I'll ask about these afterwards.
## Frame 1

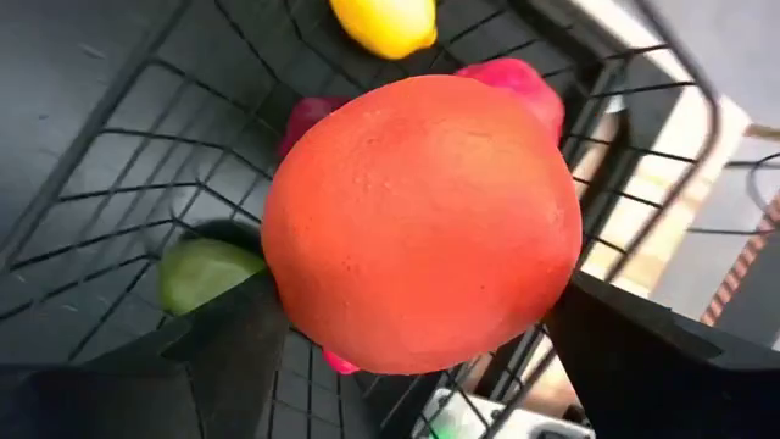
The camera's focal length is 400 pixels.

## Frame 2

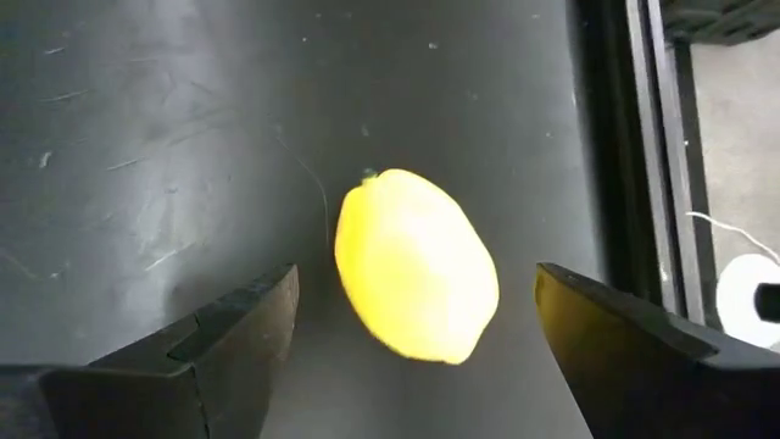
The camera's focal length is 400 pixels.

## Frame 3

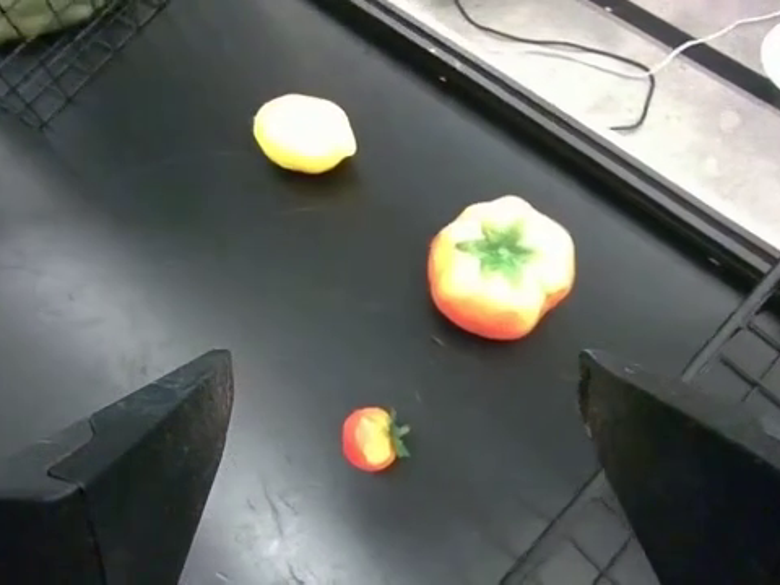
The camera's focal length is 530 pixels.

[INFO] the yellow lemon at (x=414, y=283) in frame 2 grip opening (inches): 2.0
